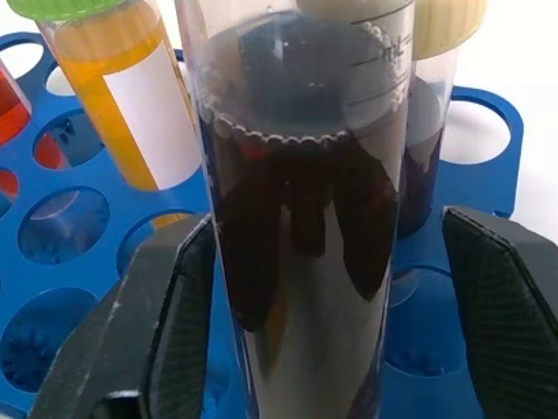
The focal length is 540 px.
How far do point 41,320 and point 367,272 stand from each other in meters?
0.108

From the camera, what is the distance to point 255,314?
81 mm

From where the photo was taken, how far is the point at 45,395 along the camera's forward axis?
0.200ft

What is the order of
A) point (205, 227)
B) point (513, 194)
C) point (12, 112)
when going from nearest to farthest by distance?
point (205, 227), point (513, 194), point (12, 112)

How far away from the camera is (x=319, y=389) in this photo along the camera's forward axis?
88 millimetres

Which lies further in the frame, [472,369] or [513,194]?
[513,194]

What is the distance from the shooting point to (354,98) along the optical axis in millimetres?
64

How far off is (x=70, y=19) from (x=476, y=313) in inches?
4.08

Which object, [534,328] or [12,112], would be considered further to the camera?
[12,112]

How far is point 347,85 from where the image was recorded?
0.063 m

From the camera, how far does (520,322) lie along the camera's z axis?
0.072 m

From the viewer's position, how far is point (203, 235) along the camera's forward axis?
0.291 feet

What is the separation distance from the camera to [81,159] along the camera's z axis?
19.2cm

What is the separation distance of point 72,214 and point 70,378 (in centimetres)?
11.9

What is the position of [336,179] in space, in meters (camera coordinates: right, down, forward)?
(0.007, -0.004, 0.067)

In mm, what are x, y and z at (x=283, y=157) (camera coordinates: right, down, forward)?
(0, -6, 65)

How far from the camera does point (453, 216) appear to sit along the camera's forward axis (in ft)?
0.315

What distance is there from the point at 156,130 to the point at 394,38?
0.100m

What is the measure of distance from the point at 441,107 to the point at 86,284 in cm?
10.2

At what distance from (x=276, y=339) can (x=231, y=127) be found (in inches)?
1.35

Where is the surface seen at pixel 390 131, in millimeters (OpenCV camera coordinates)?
(14, -10, 69)

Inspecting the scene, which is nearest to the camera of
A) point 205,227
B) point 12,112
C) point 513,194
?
point 205,227

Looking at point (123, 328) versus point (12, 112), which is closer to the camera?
point (123, 328)
